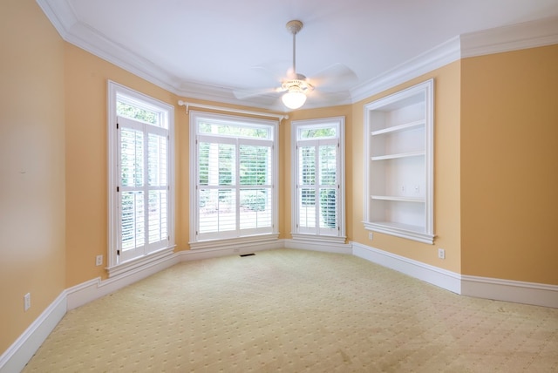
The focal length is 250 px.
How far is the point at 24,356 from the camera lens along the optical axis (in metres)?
1.82

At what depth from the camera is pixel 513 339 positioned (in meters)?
2.11

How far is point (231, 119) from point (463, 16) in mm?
3369

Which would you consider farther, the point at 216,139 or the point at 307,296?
the point at 216,139

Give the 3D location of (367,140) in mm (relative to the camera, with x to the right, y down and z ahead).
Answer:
(1480, -766, 4266)

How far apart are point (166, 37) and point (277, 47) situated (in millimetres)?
1263

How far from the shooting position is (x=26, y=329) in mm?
1872

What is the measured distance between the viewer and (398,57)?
333 cm

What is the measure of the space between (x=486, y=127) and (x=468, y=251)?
55.4 inches

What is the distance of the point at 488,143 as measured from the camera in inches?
112

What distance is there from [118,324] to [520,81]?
472 centimetres

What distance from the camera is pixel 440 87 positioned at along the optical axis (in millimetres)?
3152

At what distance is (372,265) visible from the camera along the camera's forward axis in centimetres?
400

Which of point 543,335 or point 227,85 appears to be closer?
point 543,335

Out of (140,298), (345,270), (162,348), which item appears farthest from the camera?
(345,270)

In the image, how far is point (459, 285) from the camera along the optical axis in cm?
294

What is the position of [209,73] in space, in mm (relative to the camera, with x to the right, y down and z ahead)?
(-1033, -1682, 3799)

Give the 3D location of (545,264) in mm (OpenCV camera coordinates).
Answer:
(2756, 807, 2639)

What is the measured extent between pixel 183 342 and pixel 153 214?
6.53ft

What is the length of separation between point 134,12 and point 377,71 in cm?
309

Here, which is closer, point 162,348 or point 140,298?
point 162,348

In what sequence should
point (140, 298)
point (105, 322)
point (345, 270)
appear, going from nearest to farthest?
point (105, 322)
point (140, 298)
point (345, 270)

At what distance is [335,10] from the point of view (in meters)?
2.41
